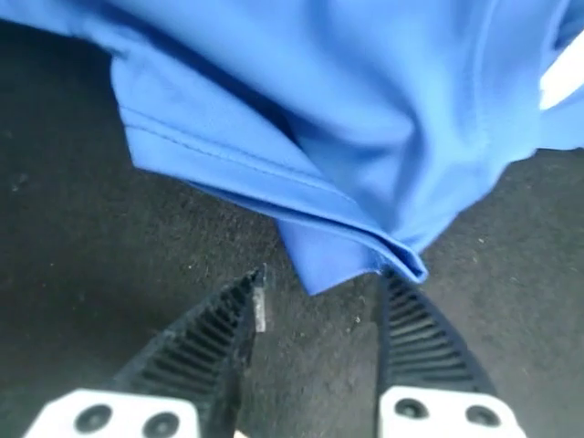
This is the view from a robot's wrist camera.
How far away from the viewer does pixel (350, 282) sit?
193 millimeters
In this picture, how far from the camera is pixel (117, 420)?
73 millimeters
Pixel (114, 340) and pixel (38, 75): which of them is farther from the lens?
pixel (114, 340)
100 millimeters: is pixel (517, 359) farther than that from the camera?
yes
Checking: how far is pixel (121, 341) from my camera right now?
197 millimeters
